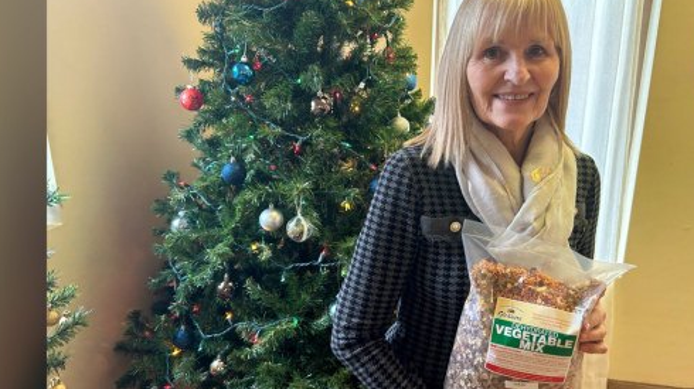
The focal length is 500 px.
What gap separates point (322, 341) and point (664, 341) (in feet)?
5.73

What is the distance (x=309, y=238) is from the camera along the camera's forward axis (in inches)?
55.3

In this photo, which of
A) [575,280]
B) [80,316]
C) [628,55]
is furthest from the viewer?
[628,55]

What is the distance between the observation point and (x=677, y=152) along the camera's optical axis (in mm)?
2065

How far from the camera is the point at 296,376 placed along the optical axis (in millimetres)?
1327

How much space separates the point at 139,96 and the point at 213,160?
1.49 feet

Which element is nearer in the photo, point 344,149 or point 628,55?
point 344,149

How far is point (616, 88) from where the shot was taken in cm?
204

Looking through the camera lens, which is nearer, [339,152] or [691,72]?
[339,152]

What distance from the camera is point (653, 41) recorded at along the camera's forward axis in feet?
6.59

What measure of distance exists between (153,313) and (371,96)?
3.49ft

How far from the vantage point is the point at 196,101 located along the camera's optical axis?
1419 millimetres

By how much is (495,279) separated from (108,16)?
1.43 metres

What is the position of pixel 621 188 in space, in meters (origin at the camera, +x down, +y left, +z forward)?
(-0.02, -1.18, 2.10)

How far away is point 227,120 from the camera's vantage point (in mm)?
1375

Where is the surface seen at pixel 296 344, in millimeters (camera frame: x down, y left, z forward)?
(425, 141, 1430)

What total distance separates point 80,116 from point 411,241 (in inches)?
45.9

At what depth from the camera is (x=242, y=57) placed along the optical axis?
139 cm

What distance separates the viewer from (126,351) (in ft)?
5.52

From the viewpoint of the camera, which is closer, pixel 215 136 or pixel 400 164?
pixel 400 164

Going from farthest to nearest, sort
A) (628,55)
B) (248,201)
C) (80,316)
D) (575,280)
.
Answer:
(628,55) > (248,201) > (80,316) > (575,280)

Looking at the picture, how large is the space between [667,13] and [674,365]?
5.12 ft

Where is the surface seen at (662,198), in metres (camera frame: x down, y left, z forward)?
(0.02, -1.37, 2.11)
